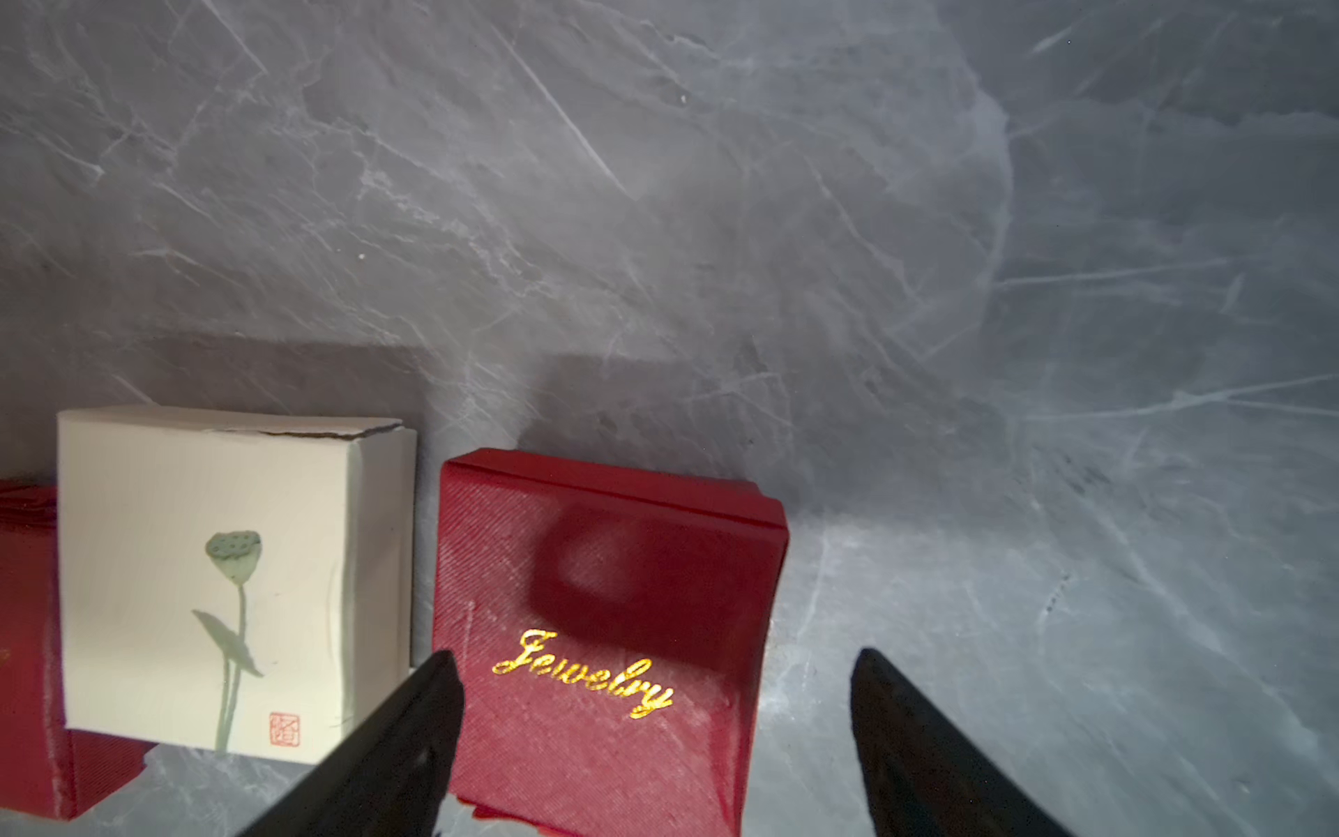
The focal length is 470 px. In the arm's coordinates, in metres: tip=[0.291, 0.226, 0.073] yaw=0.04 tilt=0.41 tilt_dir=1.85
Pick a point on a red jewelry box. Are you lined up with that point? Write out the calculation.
Red jewelry box: at (609, 638)
Spot straight below the gripper: (665, 632)
Offset right in the image ≈ -0.014 m
Offset up in the image ≈ -0.001 m
Image right, in the arm's axes = (cos(yaw), sin(yaw)) = (cos(0.04), sin(0.04)) = (0.999, 0.040)
Image up, in the arm's axes = (-sin(yaw), cos(yaw)) = (-0.040, 0.999)
Move = offset right * image right + offset up * image up = -0.014 * (0.999, 0.040) + (-0.001) * (-0.040, 0.999) = (-0.014, -0.002) m
Goal = tip + move = (0.291, 0.226) + (-0.014, -0.002) = (0.277, 0.224) m
Distance to move = sqrt((-0.014)^2 + (-0.002)^2) = 0.014 m
Lined up (within 0.02 m)? 0.014 < 0.02, so yes
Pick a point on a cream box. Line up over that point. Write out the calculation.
Cream box: at (203, 566)
Spot straight below the gripper: (665, 632)
Offset right in the image ≈ -0.128 m
Offset up in the image ≈ 0.008 m
Image right, in the arm's axes = (cos(yaw), sin(yaw)) = (cos(0.04), sin(0.04)) = (0.999, 0.040)
Image up, in the arm's axes = (-sin(yaw), cos(yaw)) = (-0.040, 0.999)
Move = offset right * image right + offset up * image up = -0.128 * (0.999, 0.040) + 0.008 * (-0.040, 0.999) = (-0.128, 0.003) m
Goal = tip + move = (0.291, 0.226) + (-0.128, 0.003) = (0.163, 0.229) m
Distance to move = sqrt((-0.128)^2 + 0.003^2) = 0.128 m
Lined up to begin with (within 0.02 m)? 0.128 >= 0.02, so no
